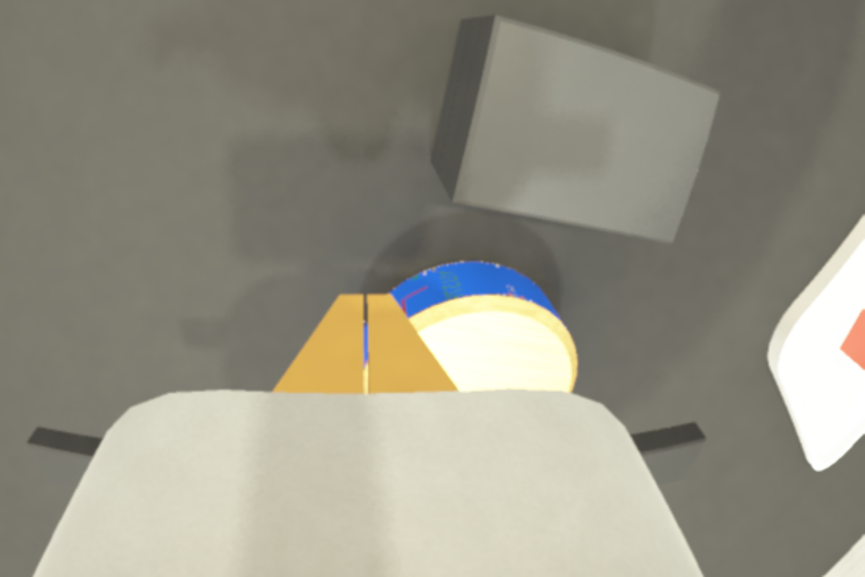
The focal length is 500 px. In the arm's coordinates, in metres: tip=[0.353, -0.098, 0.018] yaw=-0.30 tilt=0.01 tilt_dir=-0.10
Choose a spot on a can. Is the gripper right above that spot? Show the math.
Can: pixel (486, 327)
Spot straight below the gripper: (363, 235)
Error right in the image ≈ 0.042 m
Error up in the image ≈ -0.020 m
Image right, in the arm's axes = (cos(yaw), sin(yaw)) = (cos(-0.30), sin(-0.30)) = (0.955, -0.296)
Image up, in the arm's axes = (-sin(yaw), cos(yaw)) = (0.296, 0.955)
Move = error right × image right + error up × image up = 0.042 × (0.955, -0.296) + (-0.020) × (0.296, 0.955) = (0.034, -0.032) m
New position = tip + move = (0.353, -0.098) + (0.034, -0.032) = (0.387, -0.130) m
Length of the move = √(0.034² + (-0.032)²) = 0.047 m
Lined up (within 0.02 m)? 0.047 ≥ 0.02, so no
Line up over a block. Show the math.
Block: pixel (570, 131)
Spot straight below the gripper: (363, 235)
Error right in the image ≈ 0.056 m
Error up in the image ≈ 0.050 m
Image right, in the arm's axes = (cos(yaw), sin(yaw)) = (cos(-0.30), sin(-0.30)) = (0.955, -0.296)
Image up, in the arm's axes = (-sin(yaw), cos(yaw)) = (0.296, 0.955)
Move = error right × image right + error up × image up = 0.056 × (0.955, -0.296) + 0.050 × (0.296, 0.955) = (0.068, 0.031) m
New position = tip + move = (0.353, -0.098) + (0.068, 0.031) = (0.421, -0.067) m
Length of the move = √(0.068² + 0.031²) = 0.075 m
Already lined up (within 0.02 m)? 0.075 ≥ 0.02, so no
